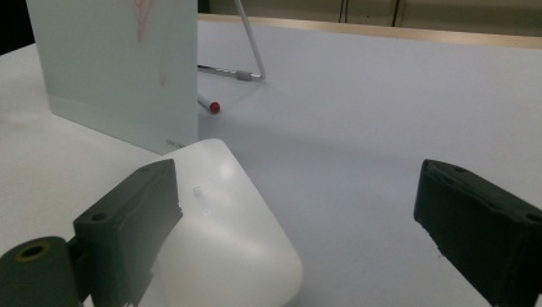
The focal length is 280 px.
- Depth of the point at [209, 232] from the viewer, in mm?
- Roughly 172 mm.
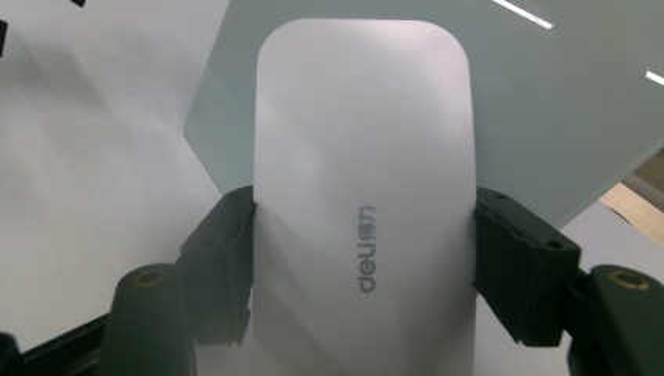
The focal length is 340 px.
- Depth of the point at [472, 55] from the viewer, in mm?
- Roughly 125 mm.
